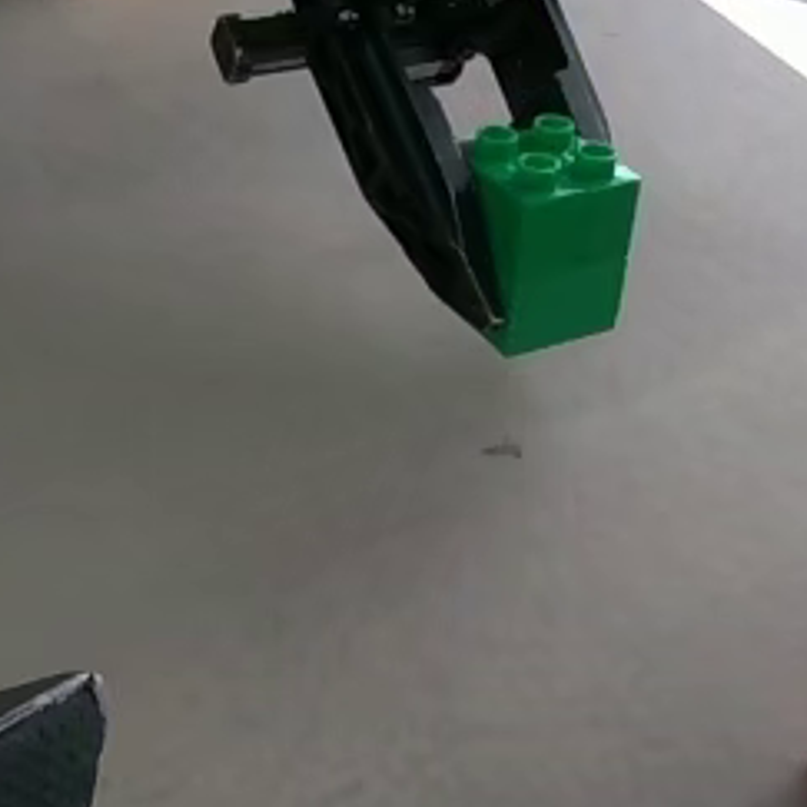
1. Is the green cube seen at (559,197) slimmer than 1 cm?
[a] Yes [b] No
[b] No
2. Which way should someone move the green cube seen at (559,197) so it appears centred left-to-right in the photo, with the camera unchanged?
[a] left [b] right
[a] left
